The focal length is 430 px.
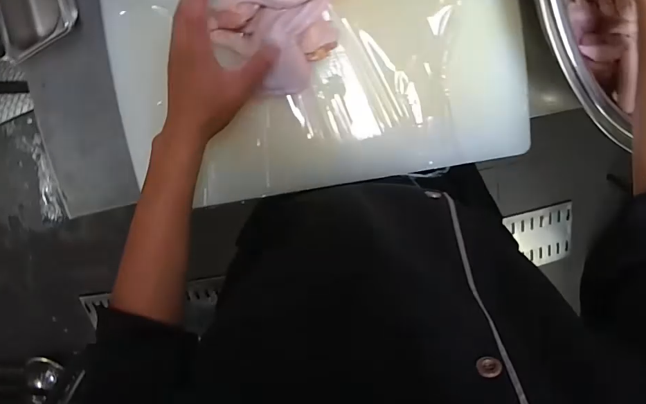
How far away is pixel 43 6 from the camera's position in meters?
0.439

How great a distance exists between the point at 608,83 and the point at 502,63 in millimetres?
144

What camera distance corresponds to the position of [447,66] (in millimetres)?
452

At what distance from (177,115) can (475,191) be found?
42.1 cm

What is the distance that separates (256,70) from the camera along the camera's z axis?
1.265 ft

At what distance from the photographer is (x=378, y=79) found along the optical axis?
46.5 centimetres

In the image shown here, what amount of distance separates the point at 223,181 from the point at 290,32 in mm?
199

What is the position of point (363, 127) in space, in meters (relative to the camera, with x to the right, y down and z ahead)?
(0.047, -0.086, 0.486)

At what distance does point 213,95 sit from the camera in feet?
1.236

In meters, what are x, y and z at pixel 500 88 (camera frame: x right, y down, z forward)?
(0.212, -0.134, 0.466)

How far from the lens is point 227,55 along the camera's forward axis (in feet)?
1.482

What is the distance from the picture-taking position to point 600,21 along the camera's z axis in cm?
40.8

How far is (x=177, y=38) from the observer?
37.4 cm

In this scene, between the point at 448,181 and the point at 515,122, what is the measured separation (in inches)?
4.81

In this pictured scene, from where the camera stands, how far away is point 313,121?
1.608ft

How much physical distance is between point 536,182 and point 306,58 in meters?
1.253

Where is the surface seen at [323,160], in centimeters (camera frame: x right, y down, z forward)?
(0.1, -5.0, 50.5)
